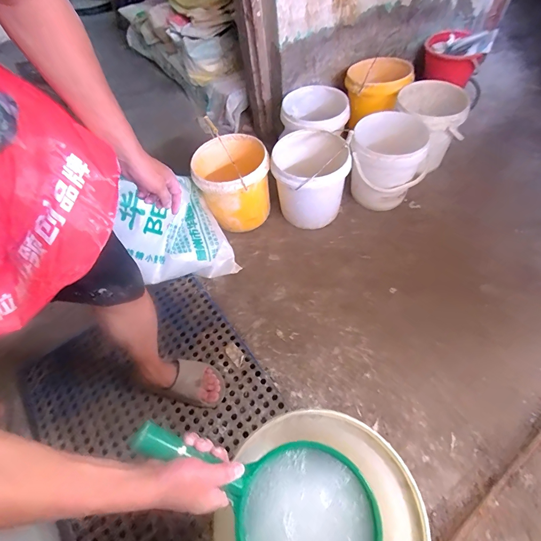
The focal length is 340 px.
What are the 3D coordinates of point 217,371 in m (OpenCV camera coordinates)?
(-0.149, 0.285, 0.957)

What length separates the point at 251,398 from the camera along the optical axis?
0.916 metres

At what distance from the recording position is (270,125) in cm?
152.0

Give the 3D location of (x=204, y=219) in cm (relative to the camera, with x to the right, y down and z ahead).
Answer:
(-23.3, -17.9, 118.3)

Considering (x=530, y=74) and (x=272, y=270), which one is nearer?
(x=272, y=270)

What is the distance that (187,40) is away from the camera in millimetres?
1609

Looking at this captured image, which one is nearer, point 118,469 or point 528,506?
point 118,469

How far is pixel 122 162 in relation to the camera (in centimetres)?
56.5

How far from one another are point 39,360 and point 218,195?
0.783m

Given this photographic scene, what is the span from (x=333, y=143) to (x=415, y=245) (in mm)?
483

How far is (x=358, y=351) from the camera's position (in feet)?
3.328

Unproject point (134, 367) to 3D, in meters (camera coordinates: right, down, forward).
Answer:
(-0.413, 0.293, 1.022)

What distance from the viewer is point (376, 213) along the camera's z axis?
1.338 metres

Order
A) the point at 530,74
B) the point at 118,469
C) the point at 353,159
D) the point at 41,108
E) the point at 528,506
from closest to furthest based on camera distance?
1. the point at 118,469
2. the point at 41,108
3. the point at 528,506
4. the point at 353,159
5. the point at 530,74

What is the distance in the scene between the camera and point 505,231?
1.260 m

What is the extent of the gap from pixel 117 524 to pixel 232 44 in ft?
6.458

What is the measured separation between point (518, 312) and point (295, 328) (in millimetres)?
691

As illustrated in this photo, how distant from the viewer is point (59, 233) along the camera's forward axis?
1.633 ft

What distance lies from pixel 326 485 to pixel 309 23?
58.57 inches

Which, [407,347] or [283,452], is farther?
[407,347]

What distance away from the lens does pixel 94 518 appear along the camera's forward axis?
2.650 ft

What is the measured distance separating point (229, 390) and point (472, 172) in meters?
1.276

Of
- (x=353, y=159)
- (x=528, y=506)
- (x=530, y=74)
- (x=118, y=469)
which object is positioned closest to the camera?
(x=118, y=469)
